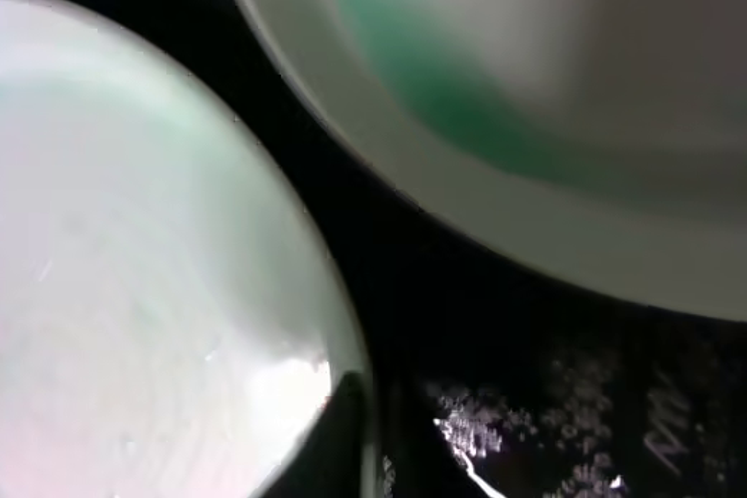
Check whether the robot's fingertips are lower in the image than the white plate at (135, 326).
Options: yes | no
yes
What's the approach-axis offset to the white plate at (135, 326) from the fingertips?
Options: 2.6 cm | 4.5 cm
2.6 cm
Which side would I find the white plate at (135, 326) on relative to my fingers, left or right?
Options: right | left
left
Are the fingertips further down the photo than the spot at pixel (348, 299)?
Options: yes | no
yes
